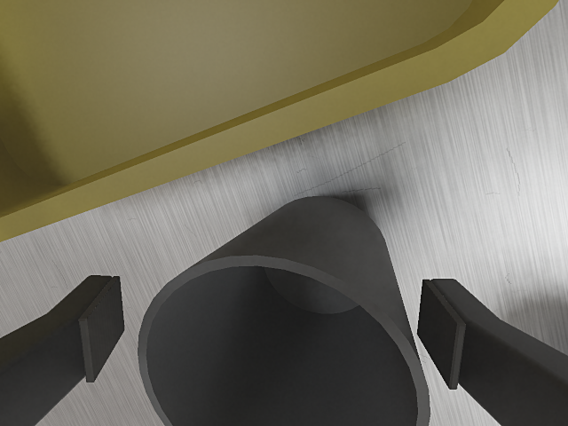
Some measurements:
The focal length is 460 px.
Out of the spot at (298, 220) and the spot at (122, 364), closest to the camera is the spot at (298, 220).
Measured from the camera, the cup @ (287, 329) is 203 mm away.
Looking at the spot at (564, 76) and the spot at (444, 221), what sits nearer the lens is the spot at (564, 76).
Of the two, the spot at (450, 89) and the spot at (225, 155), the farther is the spot at (450, 89).
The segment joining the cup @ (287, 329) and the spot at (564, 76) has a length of 142 mm.
